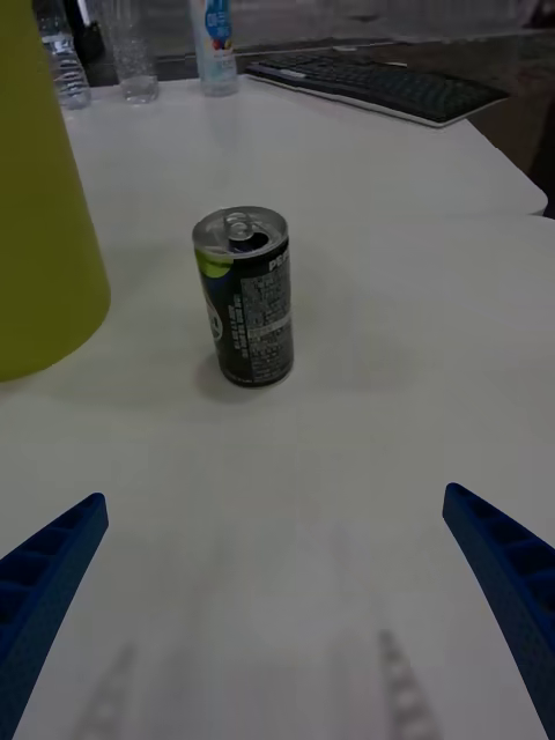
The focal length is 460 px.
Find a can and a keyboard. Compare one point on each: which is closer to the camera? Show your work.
Can: at (244, 297), depth ≈ 24.7 cm
Keyboard: at (371, 87), depth ≈ 67.6 cm
Compare the depths: 24.7 < 67.6
Closer: can
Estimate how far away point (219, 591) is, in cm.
21.2
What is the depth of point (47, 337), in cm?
31.4
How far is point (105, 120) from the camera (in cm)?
70.3
